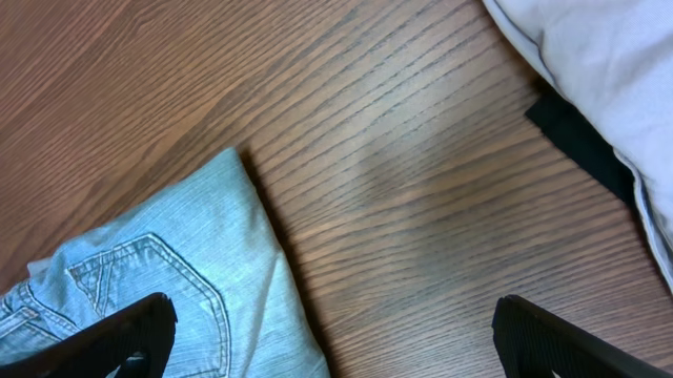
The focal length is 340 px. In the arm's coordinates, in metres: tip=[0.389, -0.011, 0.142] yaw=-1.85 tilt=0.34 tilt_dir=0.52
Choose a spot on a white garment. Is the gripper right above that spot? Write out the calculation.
White garment: at (594, 43)
Spot straight below the gripper: (388, 197)
Gap right in the picture ≈ 0.096 m
Gap up in the picture ≈ 0.088 m
Picture right, in the arm's axes = (cos(yaw), sin(yaw)) = (cos(-1.85), sin(-1.85)) = (-0.276, -0.961)
Picture up, in the arm's axes = (-sin(yaw), cos(yaw)) = (0.961, -0.276)
Move = gap right * picture right + gap up * picture up = 0.096 * (-0.276, -0.961) + 0.088 * (0.961, -0.276) = (0.058, -0.117) m
Target = tip + move = (0.389, -0.011) + (0.058, -0.117) = (0.447, -0.128) m
Distance to move = sqrt(0.058^2 + (-0.117)^2) = 0.131 m
Lined up (within 0.02 m)? 0.131 >= 0.02, so no
